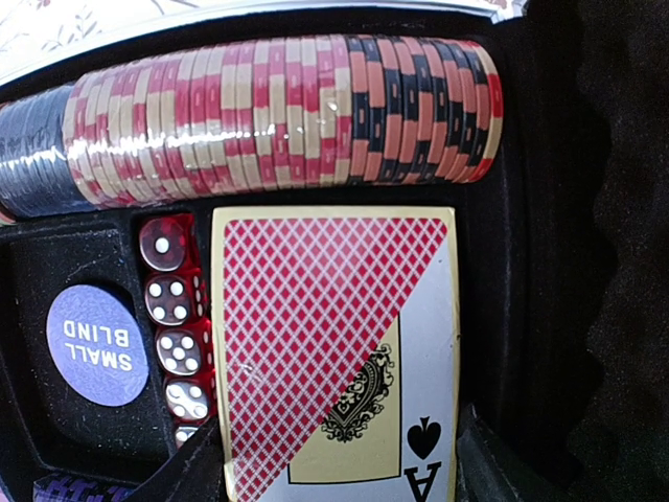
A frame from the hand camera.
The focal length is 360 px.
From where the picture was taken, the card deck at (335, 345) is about 8 cm away.
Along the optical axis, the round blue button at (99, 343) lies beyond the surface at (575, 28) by 4 cm.
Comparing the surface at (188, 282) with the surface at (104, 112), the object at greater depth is the surface at (188, 282).
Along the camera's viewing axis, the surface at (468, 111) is 7 cm out.
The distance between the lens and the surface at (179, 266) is 9 cm.
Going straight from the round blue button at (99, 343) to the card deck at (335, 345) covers 9 cm.
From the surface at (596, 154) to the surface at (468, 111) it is 4 cm.
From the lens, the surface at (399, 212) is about 8 cm away.
